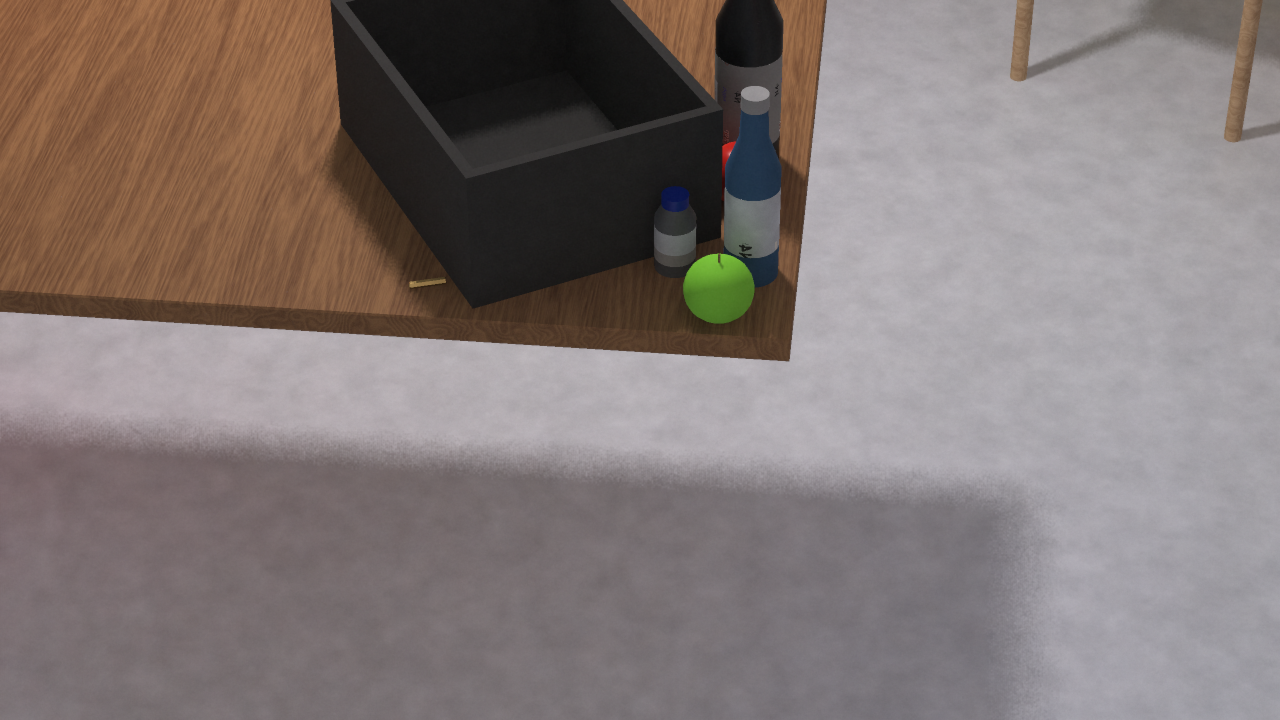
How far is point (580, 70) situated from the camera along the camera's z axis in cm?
331.0

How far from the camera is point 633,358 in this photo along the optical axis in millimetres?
4092

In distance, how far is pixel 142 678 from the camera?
11.722ft

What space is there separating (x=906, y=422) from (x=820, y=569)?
0.340 meters

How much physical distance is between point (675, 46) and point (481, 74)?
257 mm

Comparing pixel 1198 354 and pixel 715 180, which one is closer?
pixel 715 180

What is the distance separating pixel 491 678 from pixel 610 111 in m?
0.785

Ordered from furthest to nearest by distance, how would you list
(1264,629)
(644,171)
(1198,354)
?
(1198,354)
(1264,629)
(644,171)

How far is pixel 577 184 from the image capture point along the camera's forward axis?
295.1cm

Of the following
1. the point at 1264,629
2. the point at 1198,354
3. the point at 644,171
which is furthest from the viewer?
the point at 1198,354

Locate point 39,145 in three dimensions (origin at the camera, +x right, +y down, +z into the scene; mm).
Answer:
(-702, -251, 3237)

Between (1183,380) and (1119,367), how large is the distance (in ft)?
0.310

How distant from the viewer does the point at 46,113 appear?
3290mm

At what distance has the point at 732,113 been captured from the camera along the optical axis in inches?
123.13

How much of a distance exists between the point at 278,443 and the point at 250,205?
2.813ft

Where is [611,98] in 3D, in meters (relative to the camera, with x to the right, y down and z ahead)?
(-0.033, -0.306, 3.242)

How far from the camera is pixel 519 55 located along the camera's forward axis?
3.310 meters

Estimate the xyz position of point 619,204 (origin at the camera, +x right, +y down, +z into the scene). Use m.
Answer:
(-0.022, -0.168, 2.993)

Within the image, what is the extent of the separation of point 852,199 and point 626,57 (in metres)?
1.300

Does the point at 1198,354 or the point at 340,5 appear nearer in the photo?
the point at 340,5

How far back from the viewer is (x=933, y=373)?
4.061 meters

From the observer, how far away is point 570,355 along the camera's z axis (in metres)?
4.098

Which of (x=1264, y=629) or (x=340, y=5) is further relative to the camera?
(x=1264, y=629)
